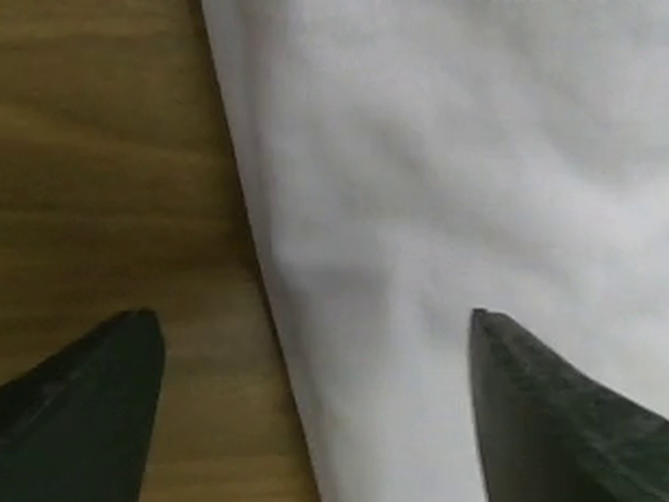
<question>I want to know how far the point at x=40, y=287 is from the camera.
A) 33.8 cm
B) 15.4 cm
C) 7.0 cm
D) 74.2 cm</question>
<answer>B</answer>
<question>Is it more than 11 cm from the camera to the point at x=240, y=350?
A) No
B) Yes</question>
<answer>B</answer>
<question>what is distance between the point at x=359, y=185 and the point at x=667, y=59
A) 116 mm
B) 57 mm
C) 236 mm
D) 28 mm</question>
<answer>B</answer>
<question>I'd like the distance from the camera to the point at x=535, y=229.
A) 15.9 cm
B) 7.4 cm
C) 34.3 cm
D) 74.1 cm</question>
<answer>A</answer>
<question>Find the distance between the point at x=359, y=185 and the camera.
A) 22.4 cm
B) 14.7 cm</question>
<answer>B</answer>
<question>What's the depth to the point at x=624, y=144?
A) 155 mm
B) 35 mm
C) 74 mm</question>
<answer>A</answer>
